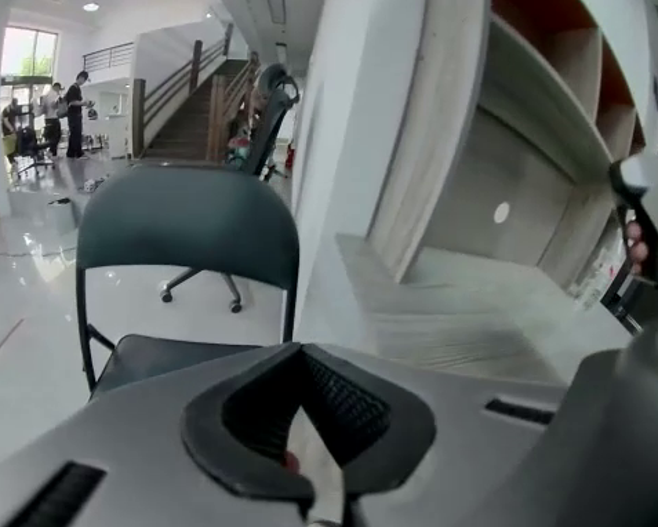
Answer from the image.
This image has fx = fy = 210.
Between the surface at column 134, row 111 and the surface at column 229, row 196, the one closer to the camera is the surface at column 229, row 196.
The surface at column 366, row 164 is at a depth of 308 millimetres.
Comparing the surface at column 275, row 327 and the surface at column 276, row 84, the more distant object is the surface at column 275, row 327.
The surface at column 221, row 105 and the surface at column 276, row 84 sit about 2497 millimetres from each other.
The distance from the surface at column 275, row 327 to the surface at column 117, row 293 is 940 millimetres.
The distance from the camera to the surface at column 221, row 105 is 2180 millimetres.
